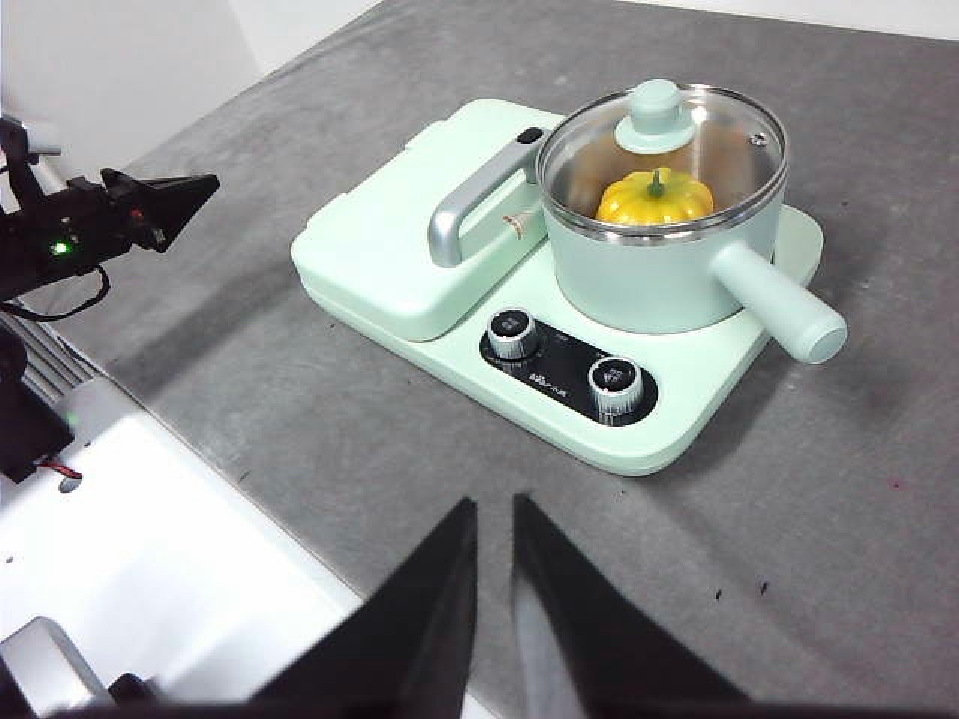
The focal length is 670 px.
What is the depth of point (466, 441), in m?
0.497
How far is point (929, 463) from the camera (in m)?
0.419
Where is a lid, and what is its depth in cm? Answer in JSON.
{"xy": [708, 134], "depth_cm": 46.2}
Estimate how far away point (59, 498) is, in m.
0.536
